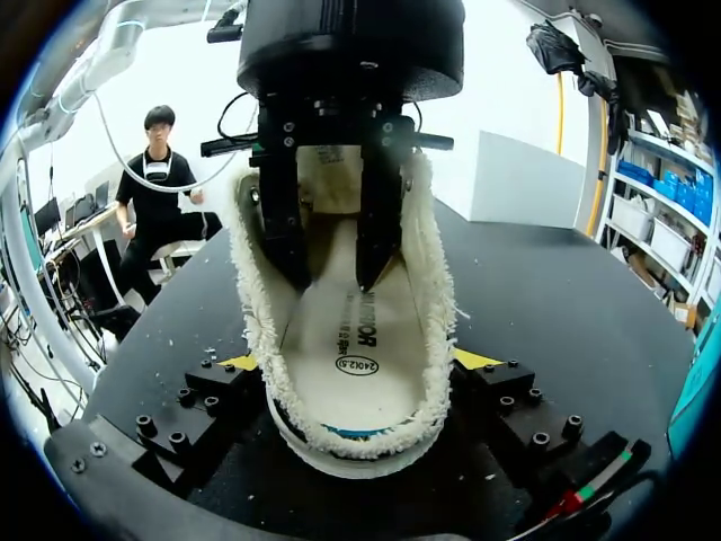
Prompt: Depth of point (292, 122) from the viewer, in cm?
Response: Approx. 8.8 cm

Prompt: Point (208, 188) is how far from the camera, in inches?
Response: Approx. 51.3 in

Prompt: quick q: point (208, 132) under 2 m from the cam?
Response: Yep

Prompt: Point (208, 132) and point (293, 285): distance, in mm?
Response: Approx. 1632 mm

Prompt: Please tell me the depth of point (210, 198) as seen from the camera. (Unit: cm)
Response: Approx. 133.6 cm

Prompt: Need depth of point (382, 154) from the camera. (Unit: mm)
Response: Approx. 108 mm

